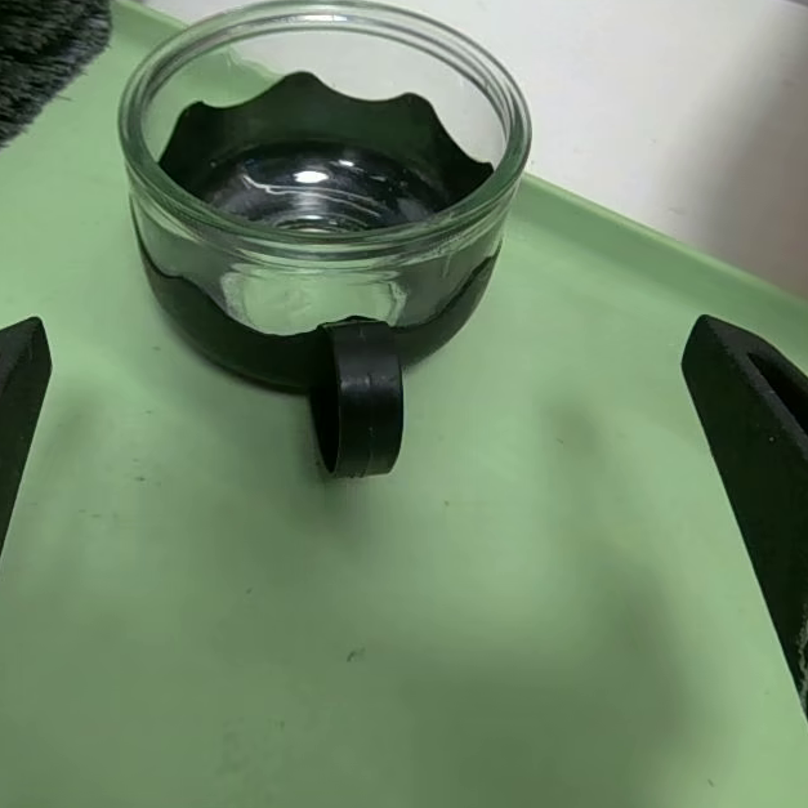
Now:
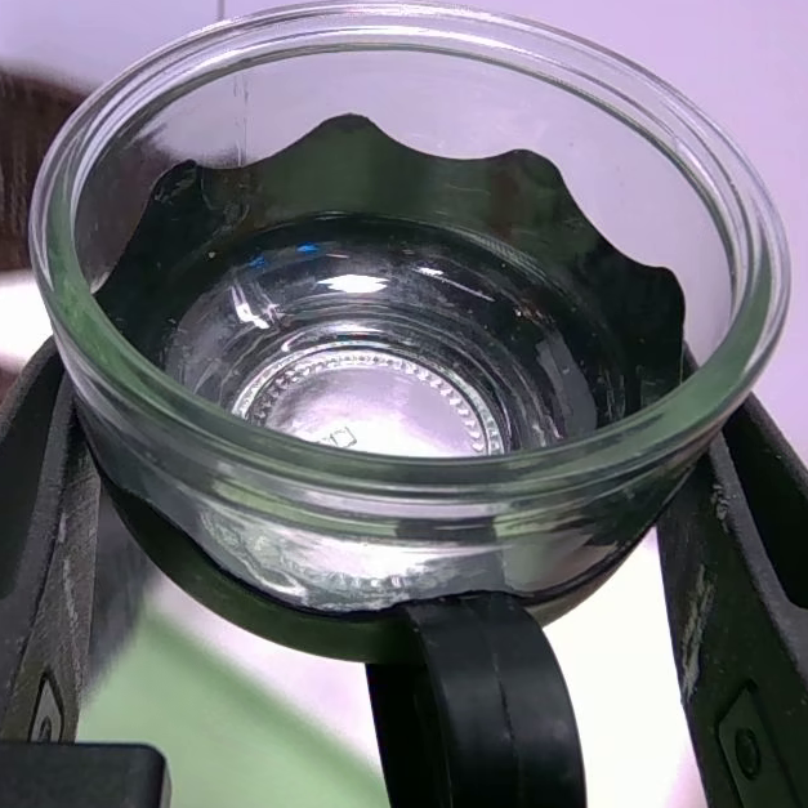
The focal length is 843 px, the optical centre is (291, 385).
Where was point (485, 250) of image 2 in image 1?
moved
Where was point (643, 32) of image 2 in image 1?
out of view
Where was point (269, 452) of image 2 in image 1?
moved
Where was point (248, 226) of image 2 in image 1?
moved
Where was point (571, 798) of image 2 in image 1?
on the gripper
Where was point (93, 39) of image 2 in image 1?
out of view
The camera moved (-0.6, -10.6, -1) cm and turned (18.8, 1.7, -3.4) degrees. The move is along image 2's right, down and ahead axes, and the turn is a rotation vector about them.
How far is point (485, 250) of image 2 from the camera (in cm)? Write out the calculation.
Match in image 1: it moved, so can't triangulate
Depth ≈ 13.7 cm
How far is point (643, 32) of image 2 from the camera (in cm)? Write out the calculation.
Match in image 1: out of view, so can't triangulate
Depth ≈ 28.0 cm
